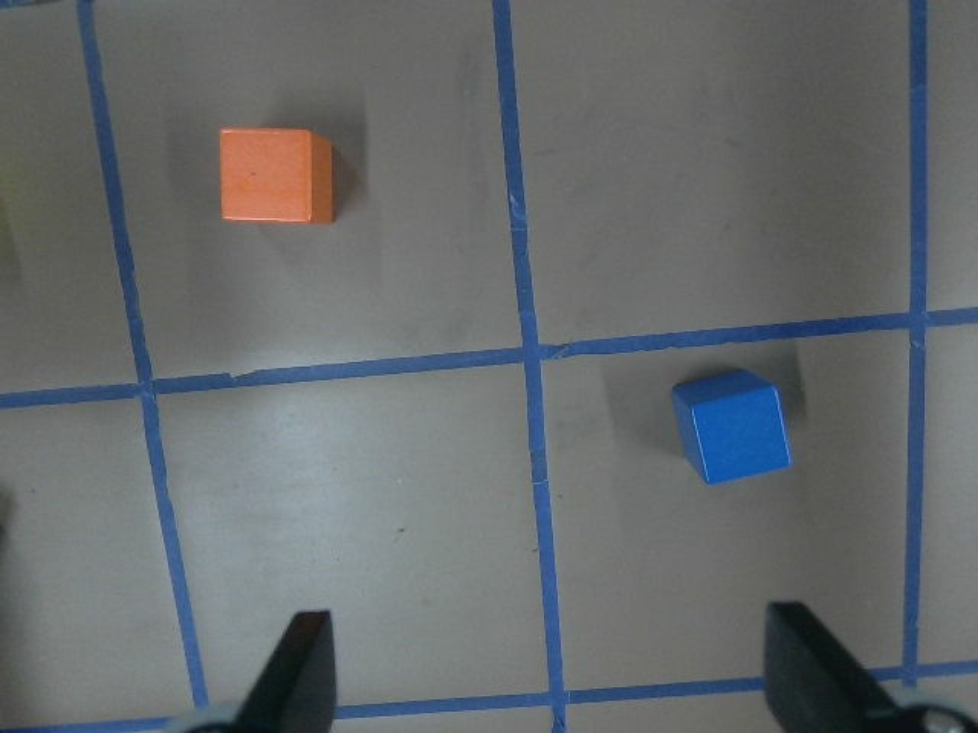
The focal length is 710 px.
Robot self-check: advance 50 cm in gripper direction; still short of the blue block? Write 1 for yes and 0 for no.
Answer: 0
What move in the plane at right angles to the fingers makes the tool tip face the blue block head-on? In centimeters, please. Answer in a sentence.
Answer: Go 11.8 cm right and 0.6 cm up.
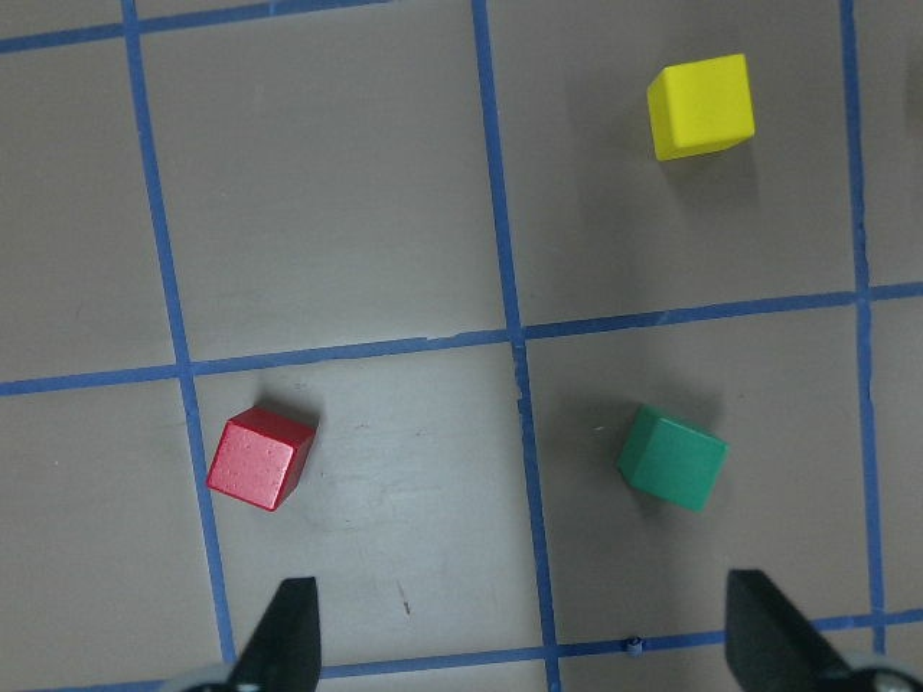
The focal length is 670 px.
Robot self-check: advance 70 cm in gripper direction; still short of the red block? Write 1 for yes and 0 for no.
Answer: 0
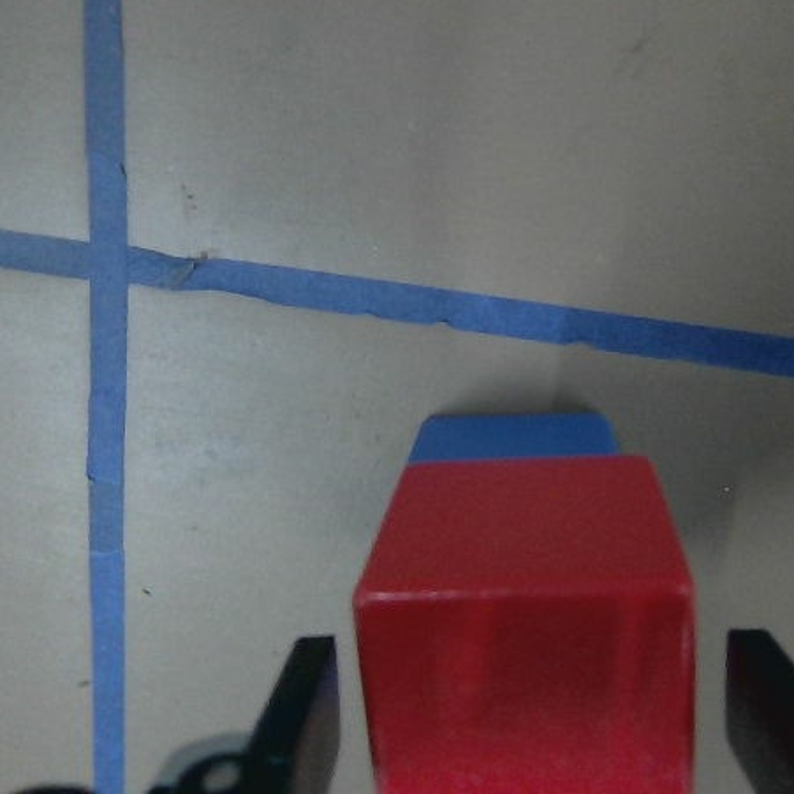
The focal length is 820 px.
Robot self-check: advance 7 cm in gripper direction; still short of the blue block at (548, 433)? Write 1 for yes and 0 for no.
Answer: 0
